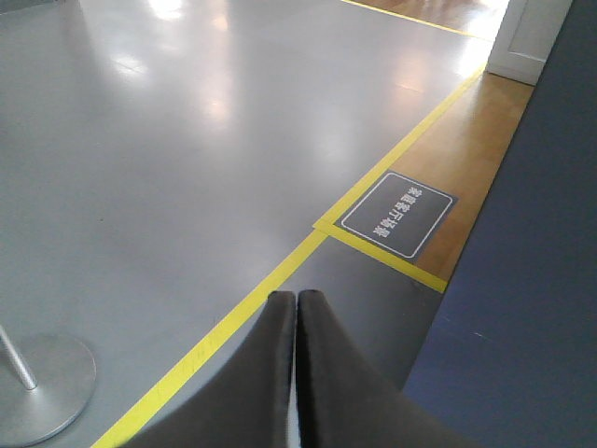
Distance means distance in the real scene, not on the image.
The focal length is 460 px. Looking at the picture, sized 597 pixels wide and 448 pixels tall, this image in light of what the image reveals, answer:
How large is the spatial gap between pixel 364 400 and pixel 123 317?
1.322 meters

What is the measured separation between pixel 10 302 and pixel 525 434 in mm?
1287

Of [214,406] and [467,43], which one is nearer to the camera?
[214,406]

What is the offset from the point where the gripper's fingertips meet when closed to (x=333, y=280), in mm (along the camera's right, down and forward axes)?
(108, 189, 1284)

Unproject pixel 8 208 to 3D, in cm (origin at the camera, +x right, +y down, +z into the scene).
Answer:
(-98.8, 0.0, 158.8)

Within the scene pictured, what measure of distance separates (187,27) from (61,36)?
2.486 ft

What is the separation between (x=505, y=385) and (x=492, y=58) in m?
2.531

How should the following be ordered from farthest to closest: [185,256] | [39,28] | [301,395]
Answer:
[39,28]
[185,256]
[301,395]

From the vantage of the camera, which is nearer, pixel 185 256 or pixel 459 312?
pixel 459 312

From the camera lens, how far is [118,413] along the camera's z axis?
106.5cm

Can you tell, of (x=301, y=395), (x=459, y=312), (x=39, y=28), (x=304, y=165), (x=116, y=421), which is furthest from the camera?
(x=39, y=28)

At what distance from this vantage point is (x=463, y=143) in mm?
2098

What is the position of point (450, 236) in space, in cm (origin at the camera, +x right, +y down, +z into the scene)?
(52.6, 9.6, 159.9)

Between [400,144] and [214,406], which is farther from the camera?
[400,144]

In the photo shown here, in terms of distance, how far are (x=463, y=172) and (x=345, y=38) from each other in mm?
1550

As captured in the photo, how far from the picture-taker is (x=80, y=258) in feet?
4.686

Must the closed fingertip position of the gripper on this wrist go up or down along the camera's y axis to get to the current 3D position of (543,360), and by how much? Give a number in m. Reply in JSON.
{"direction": "down", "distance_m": 0.160}

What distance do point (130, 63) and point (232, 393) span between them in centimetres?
277.6

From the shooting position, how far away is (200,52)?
273.2cm

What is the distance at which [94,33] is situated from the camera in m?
2.848

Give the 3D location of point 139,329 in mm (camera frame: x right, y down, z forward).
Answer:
(-425, 323, 1242)

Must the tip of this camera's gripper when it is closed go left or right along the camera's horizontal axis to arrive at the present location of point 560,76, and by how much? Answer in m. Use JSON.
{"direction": "right", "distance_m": 0.234}

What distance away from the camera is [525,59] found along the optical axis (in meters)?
2.642

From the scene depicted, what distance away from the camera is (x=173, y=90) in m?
2.343

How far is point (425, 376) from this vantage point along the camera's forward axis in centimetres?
72.3

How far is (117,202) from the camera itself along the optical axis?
1643mm

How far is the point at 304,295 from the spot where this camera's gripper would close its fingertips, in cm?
1.1
